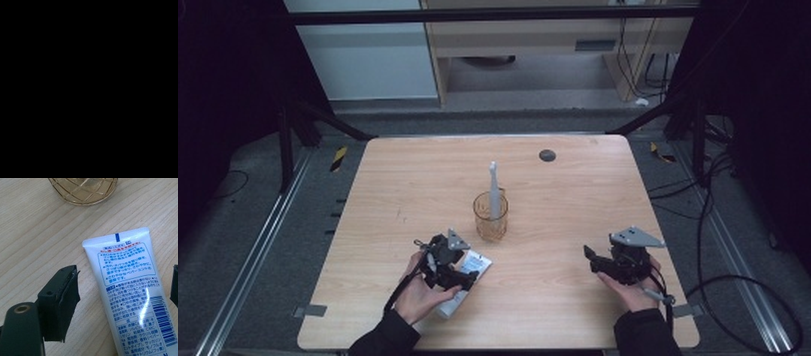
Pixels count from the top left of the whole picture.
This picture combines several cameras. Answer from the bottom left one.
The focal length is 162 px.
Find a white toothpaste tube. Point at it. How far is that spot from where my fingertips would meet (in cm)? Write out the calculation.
Where the fingertips would meet: at (122, 277), depth ≈ 11.4 cm
White toothpaste tube: at (127, 289), depth ≈ 11.5 cm
Forward = object depth - fingertip depth = 11.5 - 11.4 = 0.1 cm
Right of the fingertips ≈ 0.4 cm
Down from the fingertips ≈ 0.9 cm
Total distance = √(forward² + right² + down²) = √(0.1² + 0.4² + 0.9²) = 1.0 cm
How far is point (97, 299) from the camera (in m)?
0.140
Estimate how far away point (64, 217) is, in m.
0.163
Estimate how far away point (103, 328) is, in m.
0.133
